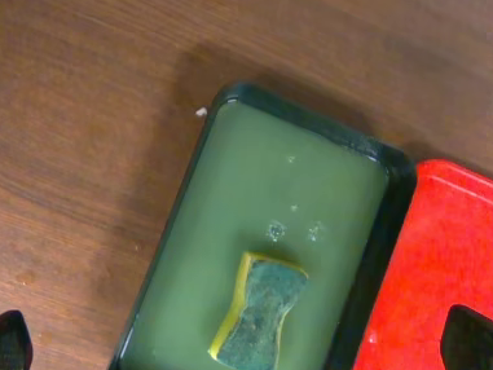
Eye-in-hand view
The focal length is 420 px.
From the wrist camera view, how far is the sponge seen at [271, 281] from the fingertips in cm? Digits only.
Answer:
25.5
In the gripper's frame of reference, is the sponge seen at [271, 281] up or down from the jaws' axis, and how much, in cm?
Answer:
down by 15.2
